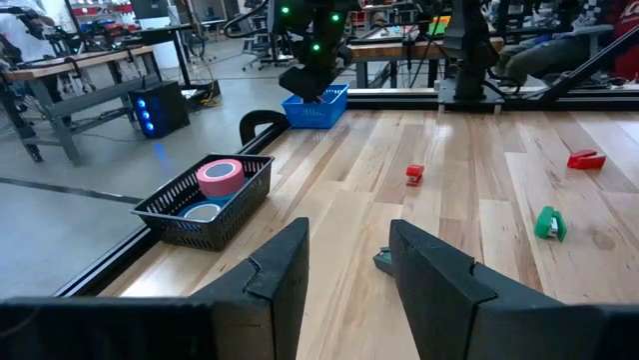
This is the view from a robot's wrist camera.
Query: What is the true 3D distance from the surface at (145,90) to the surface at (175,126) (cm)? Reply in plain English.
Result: 45 centimeters
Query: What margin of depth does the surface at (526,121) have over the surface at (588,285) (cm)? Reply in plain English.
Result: 33 centimeters.
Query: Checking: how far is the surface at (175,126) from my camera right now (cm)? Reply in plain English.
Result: I'd say 342 centimeters.
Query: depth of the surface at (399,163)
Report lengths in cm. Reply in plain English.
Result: The camera is 51 centimeters from the surface at (399,163).
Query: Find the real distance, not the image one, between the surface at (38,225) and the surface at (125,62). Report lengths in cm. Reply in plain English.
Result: I get 203 centimeters.
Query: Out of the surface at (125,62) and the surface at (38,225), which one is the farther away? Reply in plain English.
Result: The surface at (125,62) is deeper.
